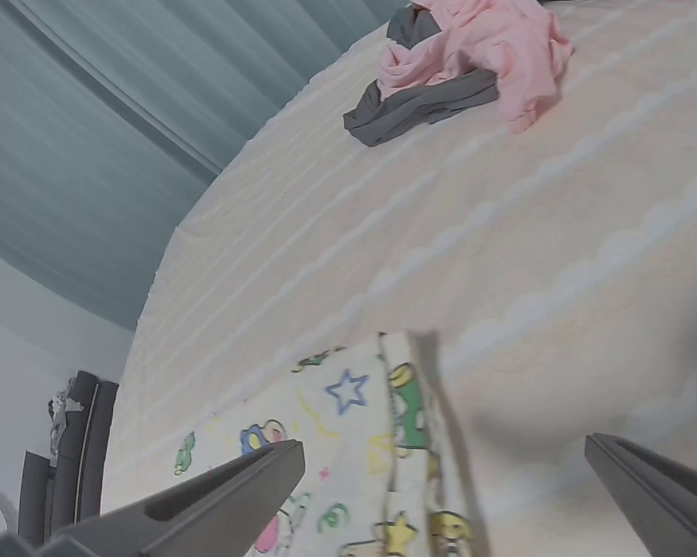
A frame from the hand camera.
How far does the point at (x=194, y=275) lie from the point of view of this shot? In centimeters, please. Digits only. 68.5
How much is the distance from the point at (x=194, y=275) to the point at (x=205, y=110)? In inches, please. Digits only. 41.9
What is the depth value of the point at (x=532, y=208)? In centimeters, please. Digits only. 16.7
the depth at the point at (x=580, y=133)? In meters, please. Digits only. 0.164
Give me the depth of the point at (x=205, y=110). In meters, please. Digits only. 1.359
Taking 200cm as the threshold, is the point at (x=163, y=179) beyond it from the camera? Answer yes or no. no
